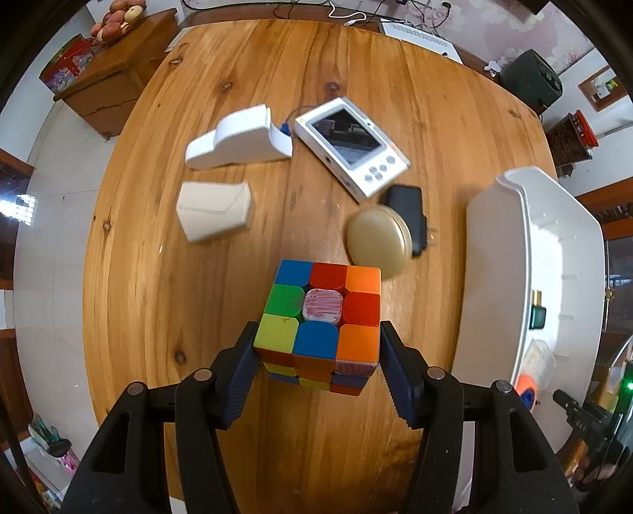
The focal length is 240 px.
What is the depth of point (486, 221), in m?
0.17
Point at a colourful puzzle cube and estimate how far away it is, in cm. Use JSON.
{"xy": [317, 338], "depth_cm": 9.9}
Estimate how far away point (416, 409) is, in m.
0.06
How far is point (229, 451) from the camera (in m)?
0.17
